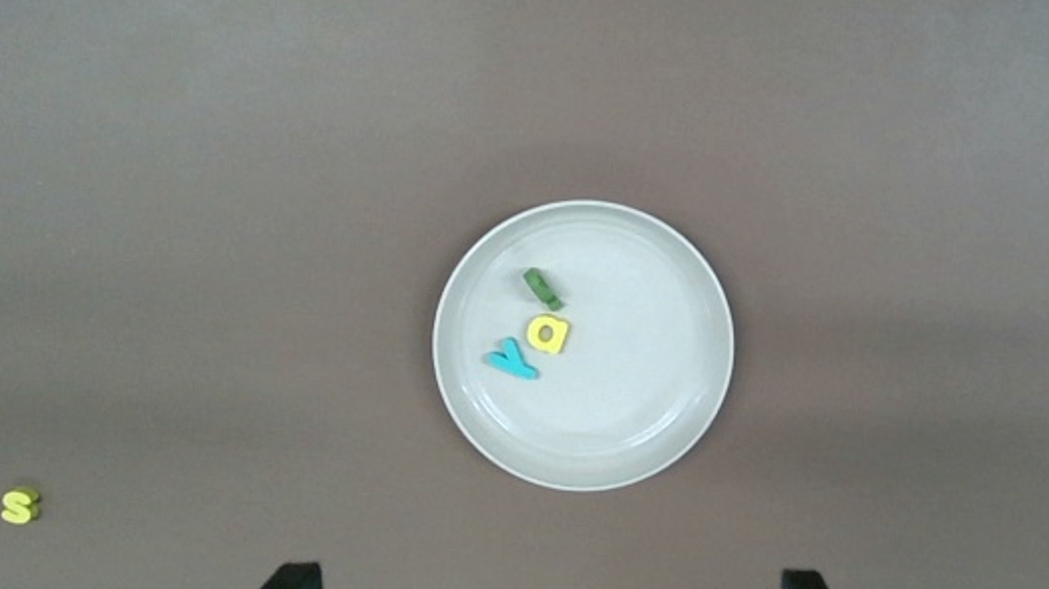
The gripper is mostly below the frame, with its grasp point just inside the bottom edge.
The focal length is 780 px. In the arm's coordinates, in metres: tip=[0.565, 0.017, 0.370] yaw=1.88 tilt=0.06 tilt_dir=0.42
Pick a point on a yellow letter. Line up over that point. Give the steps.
Yellow letter: at (549, 334)
Where the gripper would land: (584, 296)
Offset right in the picture: about -0.024 m
Offset up in the picture: about -0.026 m
Picture right, in the arm's axes = (cos(yaw), sin(yaw)) = (cos(1.88), sin(1.88)) = (-0.304, 0.953)
Picture up, in the arm's axes = (-sin(yaw), cos(yaw)) = (-0.953, -0.304)
Move = offset right * picture right + offset up * picture up = -0.024 * (-0.304, 0.953) + (-0.026) * (-0.953, -0.304) = (0.032, -0.015) m
Goal = tip + move = (0.565, 0.017) + (0.032, -0.015) = (0.597, 0.002) m
Distance to move = sqrt(0.032^2 + (-0.015)^2) = 0.035 m
Lined up to begin with (within 0.02 m)? 0.035 >= 0.02, so no
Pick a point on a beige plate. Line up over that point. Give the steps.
Beige plate: at (656, 401)
Where the gripper would land: (584, 296)
Offset right in the picture: about 0.049 m
Offset up in the picture: about -0.074 m
Picture right, in the arm's axes = (cos(yaw), sin(yaw)) = (cos(1.88), sin(1.88)) = (-0.304, 0.953)
Picture up, in the arm's axes = (-sin(yaw), cos(yaw)) = (-0.953, -0.304)
Move = offset right * picture right + offset up * picture up = 0.049 * (-0.304, 0.953) + (-0.074) * (-0.953, -0.304) = (0.056, 0.069) m
Goal = tip + move = (0.565, 0.017) + (0.056, 0.069) = (0.621, 0.086) m
Distance to move = sqrt(0.056^2 + 0.069^2) = 0.089 m
Lined up to begin with (within 0.02 m)? 0.089 >= 0.02, so no
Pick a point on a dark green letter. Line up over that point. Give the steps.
Dark green letter: at (541, 290)
Where the gripper would land: (584, 296)
Offset right in the picture: about -0.029 m
Offset up in the picture: about 0.006 m
Picture right, in the arm's axes = (cos(yaw), sin(yaw)) = (cos(1.88), sin(1.88)) = (-0.304, 0.953)
Picture up, in the arm's axes = (-sin(yaw), cos(yaw)) = (-0.953, -0.304)
Move = offset right * picture right + offset up * picture up = -0.029 * (-0.304, 0.953) + 0.006 * (-0.953, -0.304) = (0.003, -0.029) m
Goal = tip + move = (0.565, 0.017) + (0.003, -0.029) = (0.568, -0.012) m
Distance to move = sqrt(0.003^2 + (-0.029)^2) = 0.029 m
Lined up to begin with (within 0.02 m)? 0.029 >= 0.02, so no
